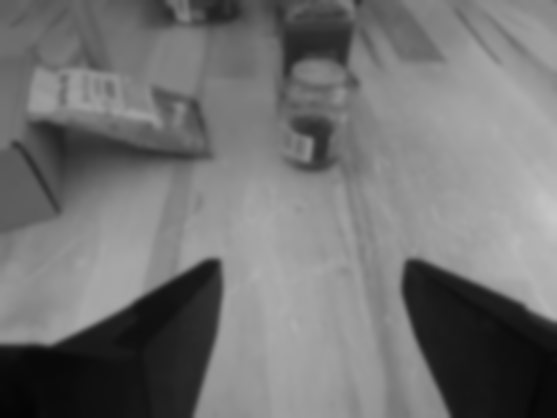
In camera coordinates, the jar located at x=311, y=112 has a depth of 21.5 centimeters.
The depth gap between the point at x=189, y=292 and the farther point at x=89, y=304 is 9.4 centimeters.
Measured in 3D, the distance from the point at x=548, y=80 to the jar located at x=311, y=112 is 25.3 centimeters.
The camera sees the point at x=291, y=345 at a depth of 16.5 centimeters.
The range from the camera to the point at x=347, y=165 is 25.0 centimeters.
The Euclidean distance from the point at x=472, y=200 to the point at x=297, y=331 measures 13.9 centimeters.
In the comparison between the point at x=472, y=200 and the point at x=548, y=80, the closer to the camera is the point at x=472, y=200.
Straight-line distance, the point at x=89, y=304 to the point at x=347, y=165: 17.1 centimeters.
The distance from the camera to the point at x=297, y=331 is 17.0 centimeters.
